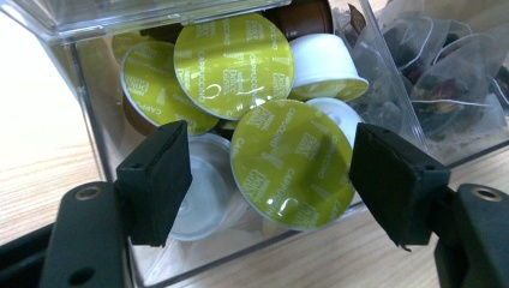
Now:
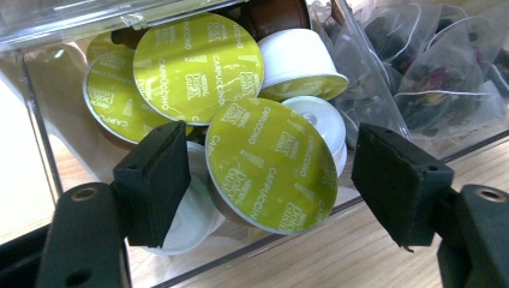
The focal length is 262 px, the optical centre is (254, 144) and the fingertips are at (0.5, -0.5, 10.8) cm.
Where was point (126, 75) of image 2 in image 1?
[159, 65]
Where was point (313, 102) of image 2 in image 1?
[335, 104]
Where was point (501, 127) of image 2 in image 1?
[501, 137]
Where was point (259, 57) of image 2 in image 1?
[291, 59]
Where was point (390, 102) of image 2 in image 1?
[408, 107]
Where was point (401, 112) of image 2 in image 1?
[418, 117]
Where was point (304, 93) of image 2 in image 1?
[327, 94]
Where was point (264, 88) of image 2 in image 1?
[293, 88]
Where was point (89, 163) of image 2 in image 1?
[118, 147]
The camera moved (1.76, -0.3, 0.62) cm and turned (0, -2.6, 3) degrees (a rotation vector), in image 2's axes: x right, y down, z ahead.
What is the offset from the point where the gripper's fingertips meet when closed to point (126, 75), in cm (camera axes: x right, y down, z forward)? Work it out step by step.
Match in image 1: (159, 65)
Lens distortion: small
Corrected for the turn = (159, 65) rotated by (0, 2.6, -3) degrees = (168, 71)
Disparity in x = 168 − 126 = 42 px
Pixels from centre = 168 − 254 = -86 px
Depth = (focal length × move right − pixels from centre × move ahead) ÷ disparity = (262 × 1.76 − (-86) × 0.62) ÷ 42 = (461.12 − (-53.32)) ÷ 42 = 514.44 ÷ 42 = 12.2 cm
Right of the camera = (x − centre x) × depth ÷ focal length = (126 − 254) × 12.2 ÷ 262 = -6.0 cm
Down from the camera = (y − centre y) × depth ÷ focal length = (75 − 144) × 12.2 ÷ 262 = -3.2 cm
From the fingertips = (right, down, depth) − fingertips = (-6.0, -3.2, 12.2) − (0.5, -0.5, 10.8) = (-6.5, -2.7, 1.4) cm
Between the fingers? no
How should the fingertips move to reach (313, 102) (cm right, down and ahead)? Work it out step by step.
Match in image 1: (335, 104)
Lens distortion: small
Corrected for the turn = (335, 104) rotated by (0, 2.6, -3) degrees = (346, 99)
Disparity in x = 346 − 313 = 33 px
Pixels from centre = 346 − 254 = 92 px
Depth = (focal length × move right − pixels from centre × move ahead) ÷ disparity = (262 × 1.76 − 92 × 0.62) ÷ 33 = (461.12 − 57.04) ÷ 33 = 404.08 ÷ 33 = 12.2 cm
Right of the camera = (x − centre x) × depth ÷ focal length = (313 − 254) × 12.2 ÷ 262 = 2.7 cm
Down from the camera = (y − centre y) × depth ÷ focal length = (102 − 144) × 12.2 ÷ 262 = -2.0 cm
From the fingertips = (right, down, depth) − fingertips = (2.7, -2.0, 12.2) − (0.5, -0.5, 10.8) = (2.2, -1.5, 1.4) cm
Between the fingers? no
